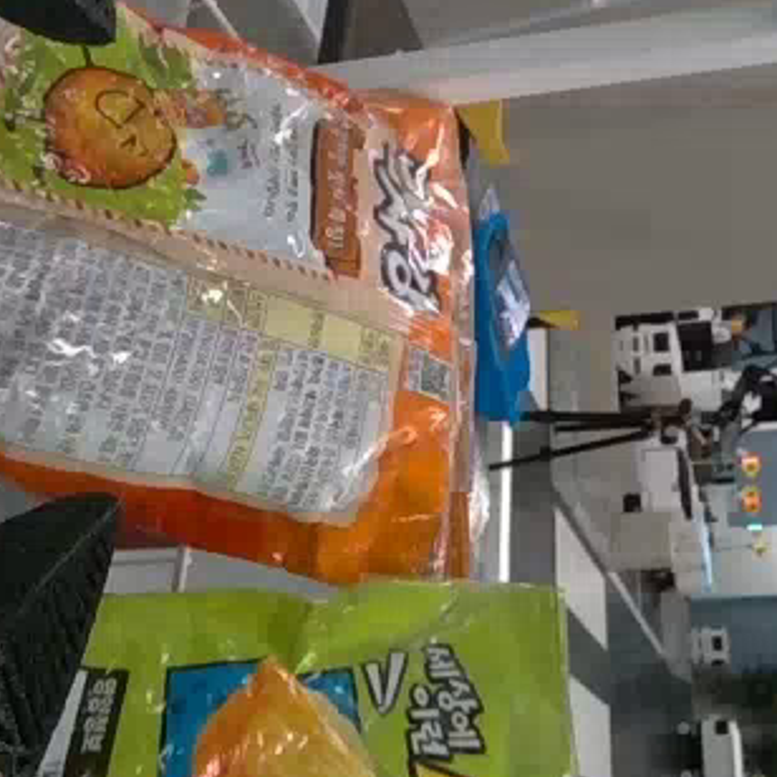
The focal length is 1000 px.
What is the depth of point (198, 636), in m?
0.229
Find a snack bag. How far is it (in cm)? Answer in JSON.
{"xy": [155, 268], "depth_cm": 24.9}
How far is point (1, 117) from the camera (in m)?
0.243
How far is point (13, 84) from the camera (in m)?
0.247
